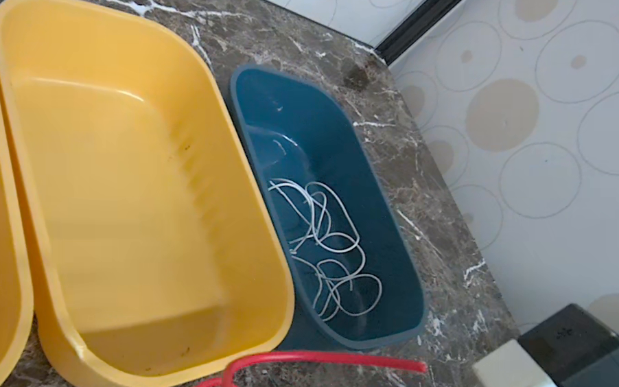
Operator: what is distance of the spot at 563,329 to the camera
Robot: approximately 7.3 in
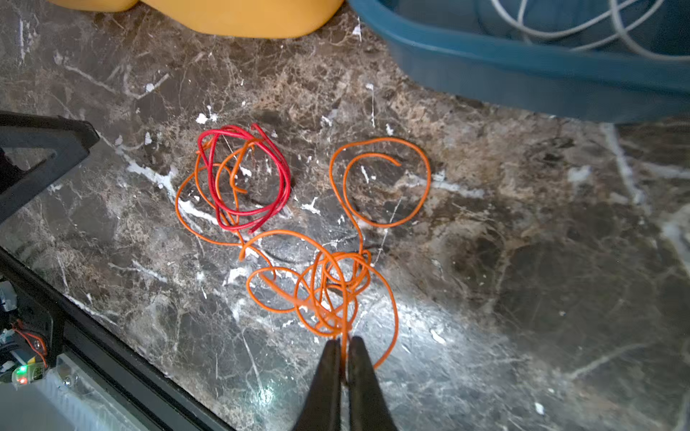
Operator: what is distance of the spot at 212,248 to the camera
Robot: approximately 7.5 in
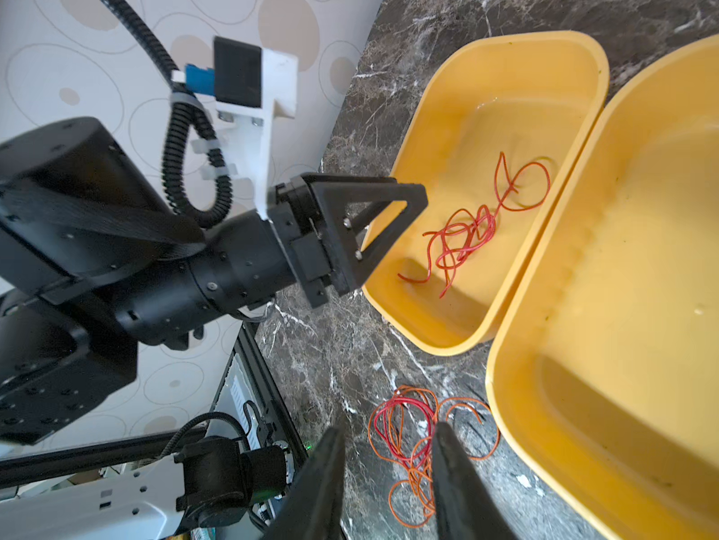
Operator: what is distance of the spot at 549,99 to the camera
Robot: approximately 9.8 in
